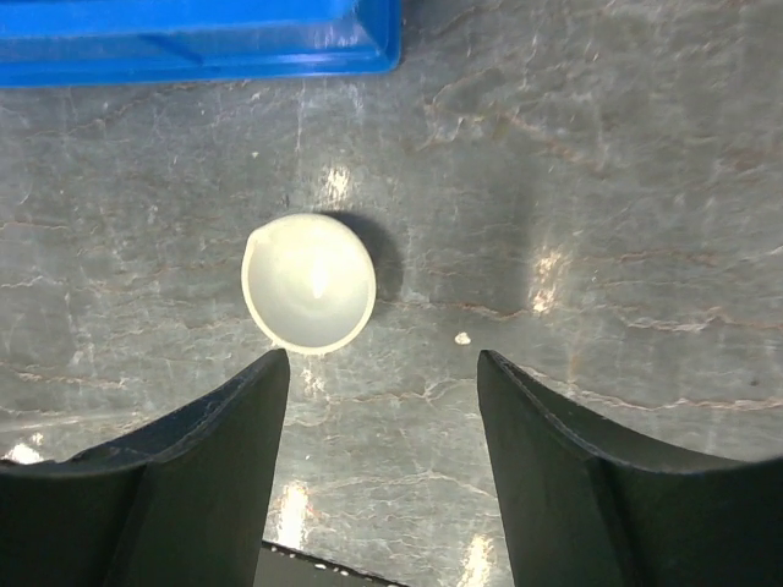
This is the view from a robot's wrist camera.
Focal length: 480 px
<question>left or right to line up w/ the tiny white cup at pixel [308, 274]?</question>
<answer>left</answer>
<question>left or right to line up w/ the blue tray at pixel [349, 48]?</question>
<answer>left</answer>
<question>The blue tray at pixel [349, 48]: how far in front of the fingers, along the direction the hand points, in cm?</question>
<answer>11.5</answer>
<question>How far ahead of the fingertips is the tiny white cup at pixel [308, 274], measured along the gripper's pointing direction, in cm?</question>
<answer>7.4</answer>
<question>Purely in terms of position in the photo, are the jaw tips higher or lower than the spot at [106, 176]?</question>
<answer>lower</answer>
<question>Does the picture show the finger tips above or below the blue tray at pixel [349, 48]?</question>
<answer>below</answer>
